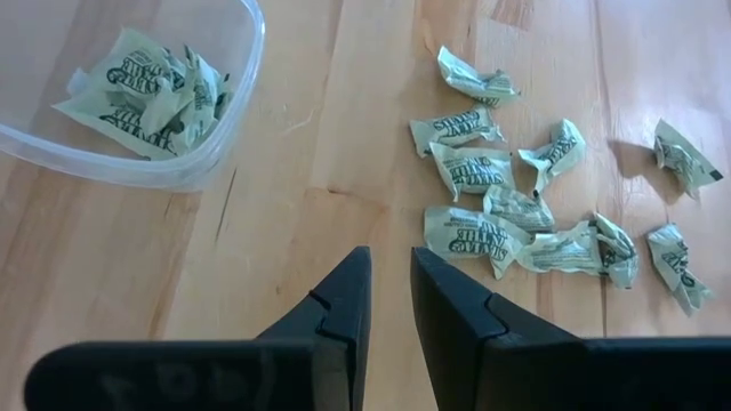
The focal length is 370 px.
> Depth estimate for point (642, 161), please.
0.246 metres
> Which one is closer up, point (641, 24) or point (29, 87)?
Point (29, 87)
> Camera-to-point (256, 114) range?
0.186 metres
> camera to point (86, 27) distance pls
0.175 metres
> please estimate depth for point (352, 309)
0.069 metres
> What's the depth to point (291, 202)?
0.179 metres
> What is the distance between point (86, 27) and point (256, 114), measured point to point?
0.088 metres
